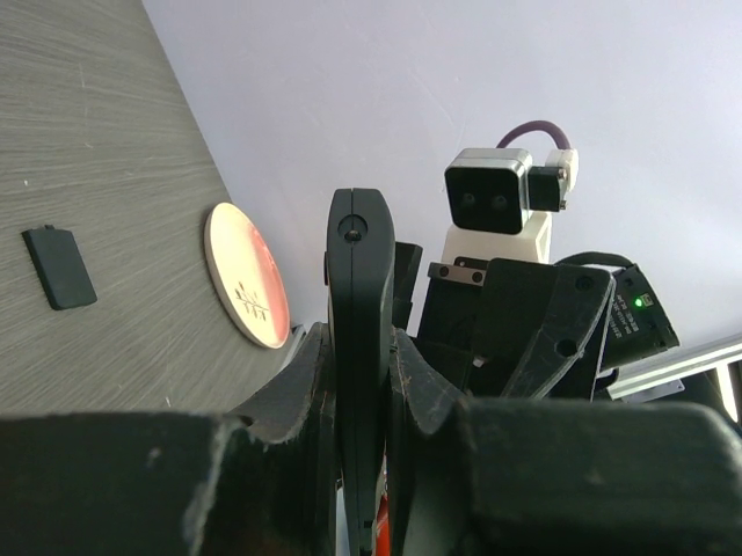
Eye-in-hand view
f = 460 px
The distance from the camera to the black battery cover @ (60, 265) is 0.310 meters.
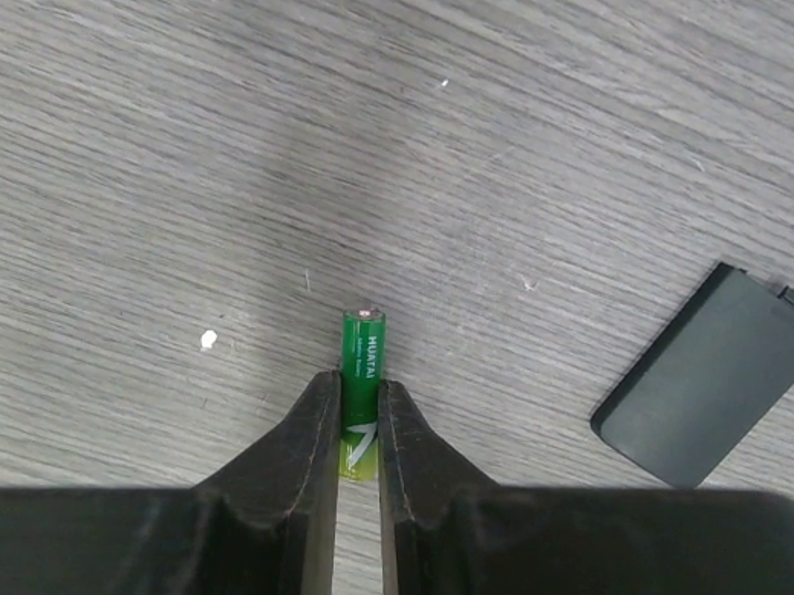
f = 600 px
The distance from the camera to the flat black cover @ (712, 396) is 0.158 meters.
